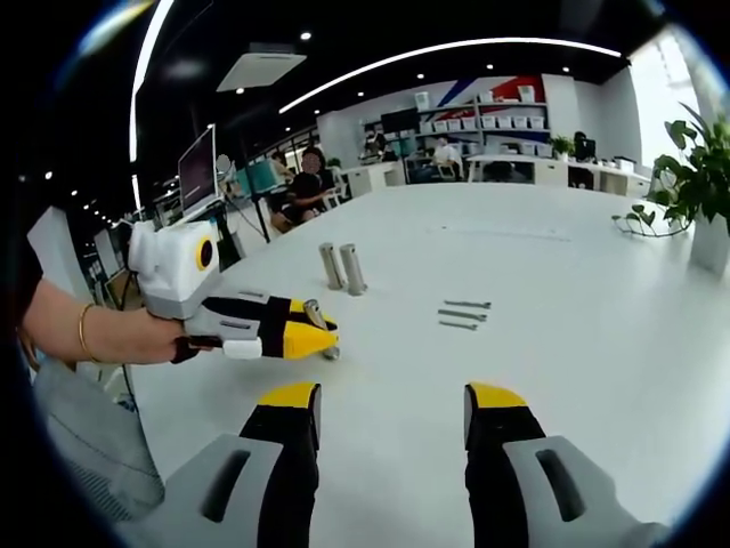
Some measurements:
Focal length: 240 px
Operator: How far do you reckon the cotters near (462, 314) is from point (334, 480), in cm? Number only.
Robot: 19.7
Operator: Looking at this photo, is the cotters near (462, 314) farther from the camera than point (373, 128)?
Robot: nope
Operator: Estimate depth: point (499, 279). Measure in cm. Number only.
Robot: 28.8
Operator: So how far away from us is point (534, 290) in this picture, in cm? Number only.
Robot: 25.1
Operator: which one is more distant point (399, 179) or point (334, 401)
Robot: point (399, 179)
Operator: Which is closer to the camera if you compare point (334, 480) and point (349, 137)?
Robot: point (334, 480)
